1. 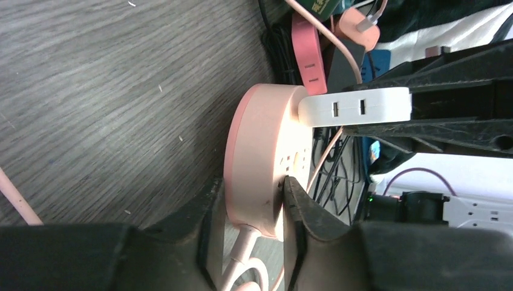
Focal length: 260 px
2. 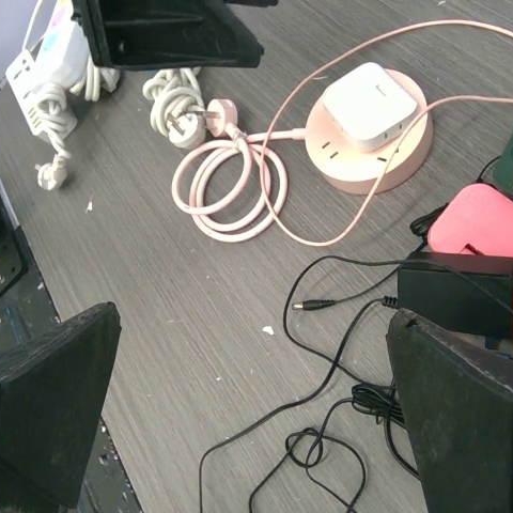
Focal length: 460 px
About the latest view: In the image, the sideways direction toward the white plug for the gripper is right.
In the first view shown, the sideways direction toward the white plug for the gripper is right.
